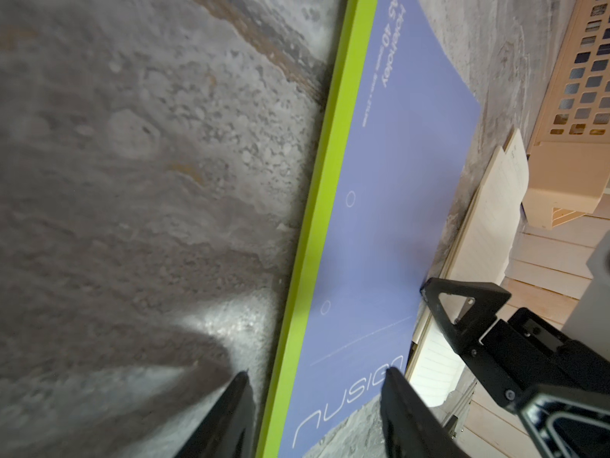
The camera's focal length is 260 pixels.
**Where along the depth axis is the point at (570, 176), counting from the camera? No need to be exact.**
33 cm.

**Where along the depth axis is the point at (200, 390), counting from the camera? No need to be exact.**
9 cm.

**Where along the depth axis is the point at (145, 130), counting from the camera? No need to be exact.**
6 cm.

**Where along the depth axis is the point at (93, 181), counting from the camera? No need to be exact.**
6 cm.

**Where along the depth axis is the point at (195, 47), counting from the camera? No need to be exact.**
7 cm.

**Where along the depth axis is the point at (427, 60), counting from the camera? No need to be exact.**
13 cm.

